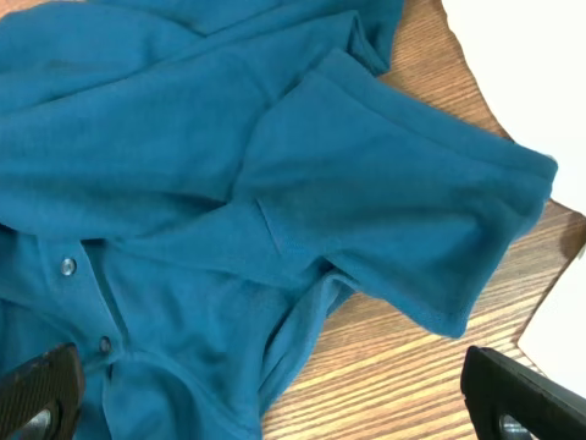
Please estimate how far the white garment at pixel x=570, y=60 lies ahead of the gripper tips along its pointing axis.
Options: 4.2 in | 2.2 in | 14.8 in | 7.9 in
7.9 in

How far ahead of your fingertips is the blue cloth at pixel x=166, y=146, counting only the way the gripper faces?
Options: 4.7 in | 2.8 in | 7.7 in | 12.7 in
7.7 in

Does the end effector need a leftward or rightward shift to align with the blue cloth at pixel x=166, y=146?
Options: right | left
left

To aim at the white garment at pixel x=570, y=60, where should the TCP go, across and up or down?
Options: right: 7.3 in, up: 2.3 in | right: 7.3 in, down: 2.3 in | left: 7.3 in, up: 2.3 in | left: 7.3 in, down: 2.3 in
right: 7.3 in, up: 2.3 in

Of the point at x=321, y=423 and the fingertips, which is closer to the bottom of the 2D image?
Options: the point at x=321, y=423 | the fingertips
the point at x=321, y=423

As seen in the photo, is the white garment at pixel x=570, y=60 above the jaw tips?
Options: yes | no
yes

